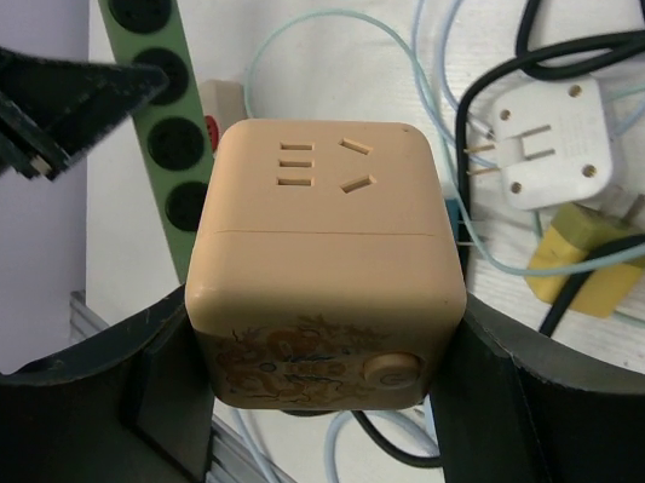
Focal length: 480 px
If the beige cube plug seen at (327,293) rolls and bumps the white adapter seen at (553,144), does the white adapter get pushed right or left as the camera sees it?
right

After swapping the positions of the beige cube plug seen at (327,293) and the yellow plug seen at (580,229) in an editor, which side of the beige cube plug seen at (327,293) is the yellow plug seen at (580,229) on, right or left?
left

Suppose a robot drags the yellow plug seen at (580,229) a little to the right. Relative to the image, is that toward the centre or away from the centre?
away from the centre

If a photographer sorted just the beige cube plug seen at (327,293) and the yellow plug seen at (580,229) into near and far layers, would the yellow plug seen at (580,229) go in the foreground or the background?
the background

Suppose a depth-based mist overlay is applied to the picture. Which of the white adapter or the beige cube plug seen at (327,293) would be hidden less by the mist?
the beige cube plug

